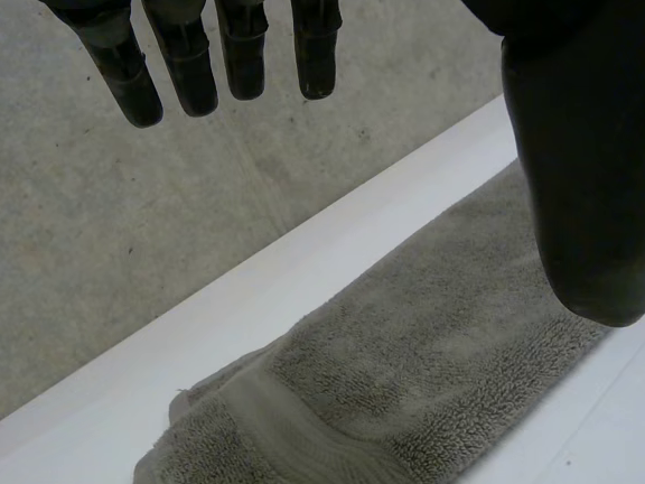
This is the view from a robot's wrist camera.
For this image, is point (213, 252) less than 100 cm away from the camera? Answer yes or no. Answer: yes
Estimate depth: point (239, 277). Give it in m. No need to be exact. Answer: 0.63 m
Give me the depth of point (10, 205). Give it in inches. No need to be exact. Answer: 21 in
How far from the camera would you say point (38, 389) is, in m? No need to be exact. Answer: 0.56 m
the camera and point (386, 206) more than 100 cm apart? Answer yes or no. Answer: no
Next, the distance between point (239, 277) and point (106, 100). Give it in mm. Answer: 294 mm
